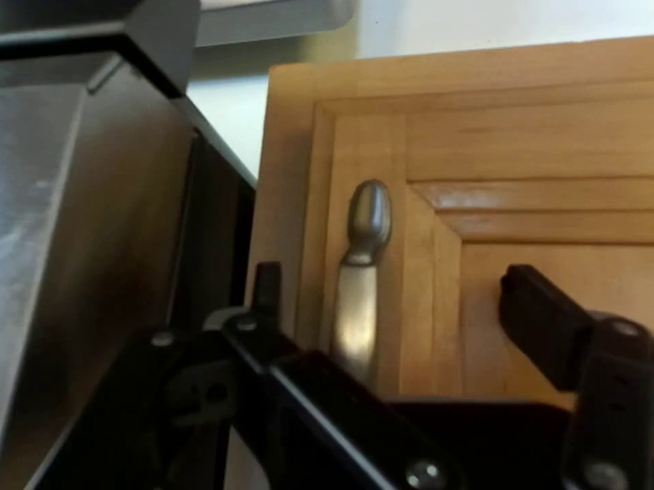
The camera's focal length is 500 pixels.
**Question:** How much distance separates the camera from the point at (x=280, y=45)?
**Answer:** ~61 centimeters

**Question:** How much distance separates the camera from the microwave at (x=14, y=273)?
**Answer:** ~11 centimeters

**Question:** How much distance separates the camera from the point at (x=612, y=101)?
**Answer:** ~18 centimeters

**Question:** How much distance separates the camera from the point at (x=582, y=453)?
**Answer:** ~7 centimeters

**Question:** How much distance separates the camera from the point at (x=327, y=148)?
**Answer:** ~20 centimeters

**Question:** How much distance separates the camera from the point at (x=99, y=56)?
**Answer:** ~14 centimeters

